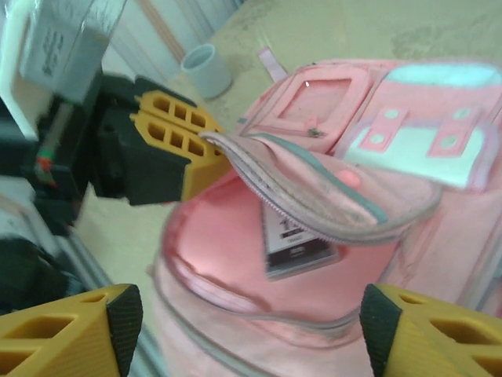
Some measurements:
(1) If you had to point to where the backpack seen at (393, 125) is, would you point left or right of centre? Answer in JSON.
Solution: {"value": "right"}
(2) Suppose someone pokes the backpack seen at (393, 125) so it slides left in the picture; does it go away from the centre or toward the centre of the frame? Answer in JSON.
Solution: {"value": "toward the centre"}
